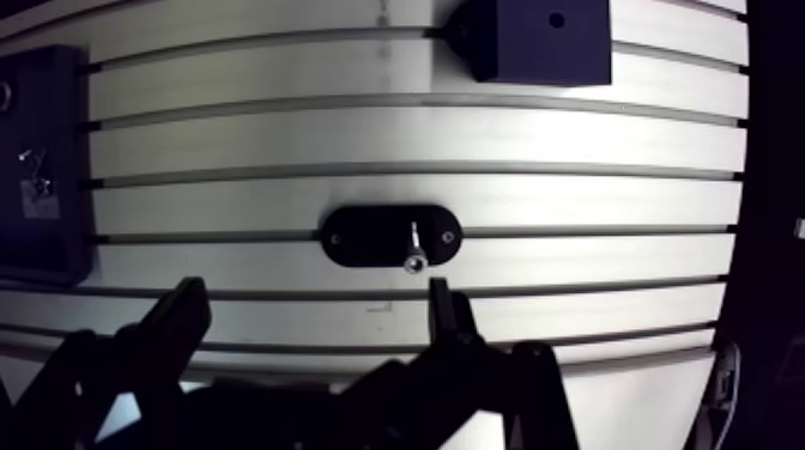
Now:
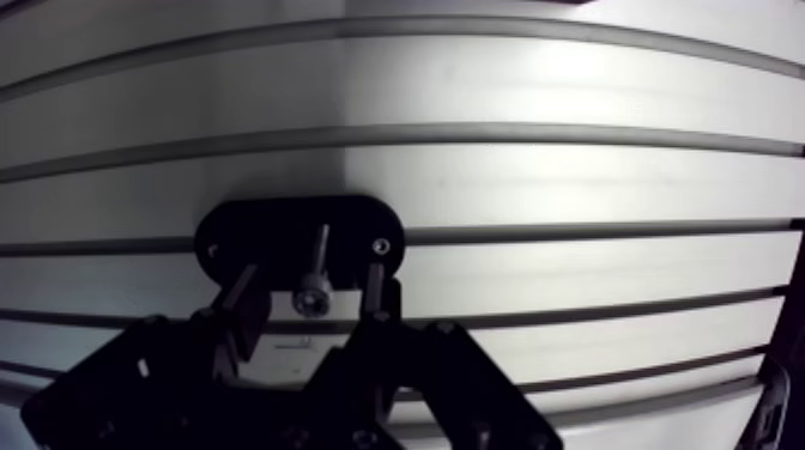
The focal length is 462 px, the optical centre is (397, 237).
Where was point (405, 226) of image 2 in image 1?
[462, 226]
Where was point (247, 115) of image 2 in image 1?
[363, 150]
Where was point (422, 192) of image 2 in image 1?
[473, 204]
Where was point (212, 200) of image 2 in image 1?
[333, 205]
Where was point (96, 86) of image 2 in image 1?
[246, 120]
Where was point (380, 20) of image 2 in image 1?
[450, 94]
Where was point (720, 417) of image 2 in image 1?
[683, 373]
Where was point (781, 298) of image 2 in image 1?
[724, 284]
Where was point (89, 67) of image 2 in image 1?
[238, 106]
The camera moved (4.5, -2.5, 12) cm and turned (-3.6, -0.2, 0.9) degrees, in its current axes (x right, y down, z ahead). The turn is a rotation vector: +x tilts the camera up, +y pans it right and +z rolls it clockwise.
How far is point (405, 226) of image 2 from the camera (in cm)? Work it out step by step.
Same point in image 1: (462, 226)
Lens distortion: small
Corrected for the turn = (462, 226) rotated by (3.6, 0.2, -0.9) degrees = (463, 196)
Shift in x = 463 − 405 = 58 px
Pixels from centre = 463 − 397 = 66 px
Depth = (focal length × move right − pixels from centre × move ahead) ÷ shift = (462 × 4.5 − 66 × 12) ÷ 58 = (2079 − 792) ÷ 58 = 1287 ÷ 58 = 22.2 cm
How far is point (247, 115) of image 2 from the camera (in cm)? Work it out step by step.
Same point in image 1: (363, 150)
Lens distortion: too large to triangulate
Estimated depth ≈ 20.0 cm
